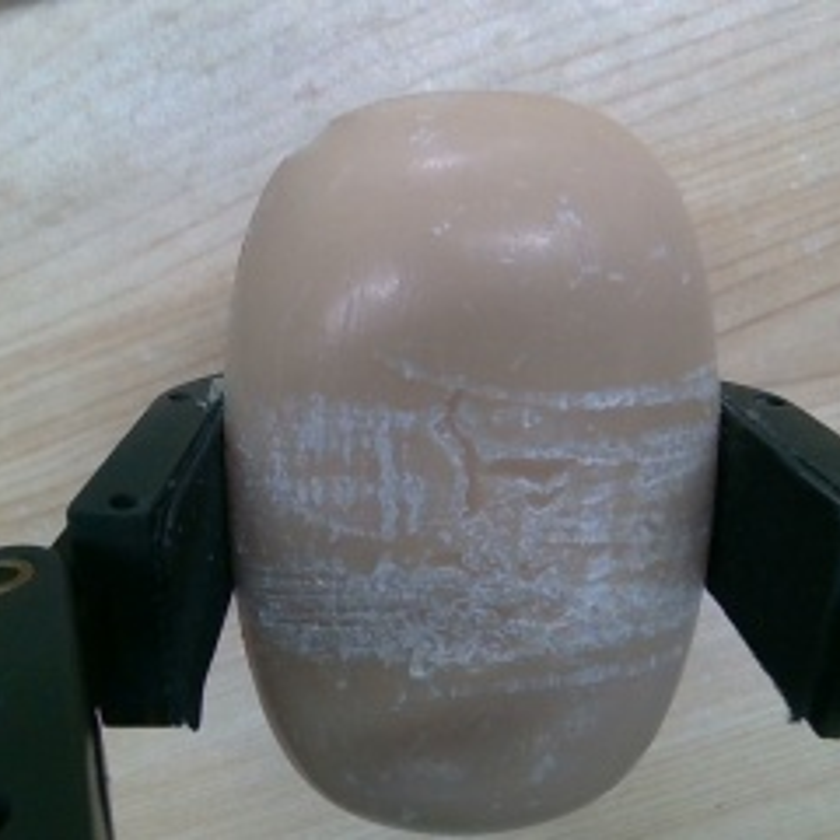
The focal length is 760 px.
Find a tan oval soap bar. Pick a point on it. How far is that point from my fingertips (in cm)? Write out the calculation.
Where the fingertips would meet: pixel (457, 463), depth ~ 11.2 cm
Tan oval soap bar: pixel (474, 383), depth ~ 7.5 cm
Forward = object depth - fingertip depth = 7.5 - 11.2 = -3.7 cm
Right of the fingertips ~ -0.2 cm
Down from the fingertips ~ -1.0 cm
Distance = sqrt(forward**2 + right**2 + down**2) = sqrt((-3.7)**2 + (-0.2)**2 + (-1.0)**2) = 3.8 cm
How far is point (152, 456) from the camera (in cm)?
8.0
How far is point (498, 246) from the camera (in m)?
0.074
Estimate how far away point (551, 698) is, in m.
0.082
